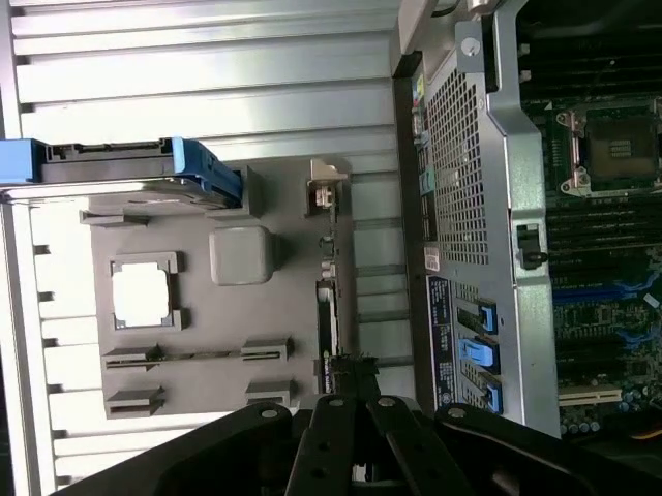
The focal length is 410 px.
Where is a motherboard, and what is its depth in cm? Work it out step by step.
Pixel: (601, 142)
Endpoints: (592, 99), (608, 424)
Size in the image = sqrt((608 - 592)^2 + (424 - 99)^2) = 325 px
Actual size: about 26.6 cm
Distance from the camera = focal length * actual size / size in the image = 410 * 26.6 / 325 = 33.6 cm
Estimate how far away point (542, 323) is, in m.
0.179
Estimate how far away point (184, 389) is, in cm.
34.1
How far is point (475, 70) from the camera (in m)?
0.191
